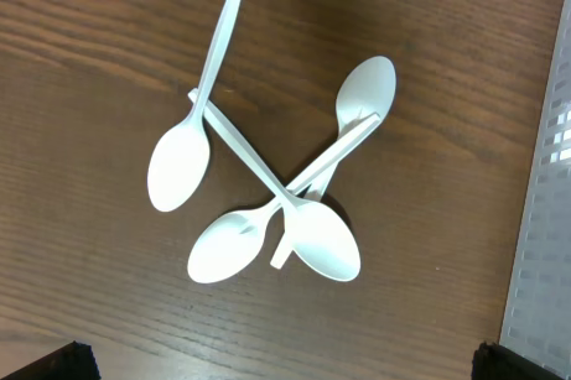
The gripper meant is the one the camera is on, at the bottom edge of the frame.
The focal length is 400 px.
Prompt: lateral delta fingertips to the white plastic spoon @ [226, 249]
[centimetres] Return JSON. Positive means right.
Response: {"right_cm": -3.6}

Prompt: Looking down the gripper's axis, how far ahead of the tips is the white plastic spoon @ [226, 249], in centimetres? Return JSON.
Response: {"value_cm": 16.6}

